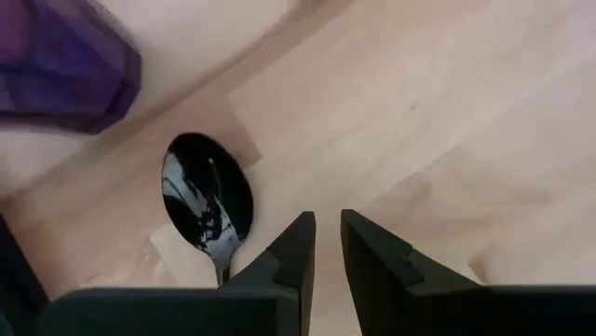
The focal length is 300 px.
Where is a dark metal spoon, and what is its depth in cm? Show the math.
Pixel: (206, 188)
Edge pixels: (169, 146), (241, 242)
Span in pixels = √((241 − 169)² + (242 − 146)²) = 120 px
Real span ≈ 5.2 cm
Distance from the camera = focal length × real span ÷ span in pixels = 300 × 5.2 ÷ 120 = 13.0 cm
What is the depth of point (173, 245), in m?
0.14
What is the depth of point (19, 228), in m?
0.15
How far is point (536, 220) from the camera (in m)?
0.14
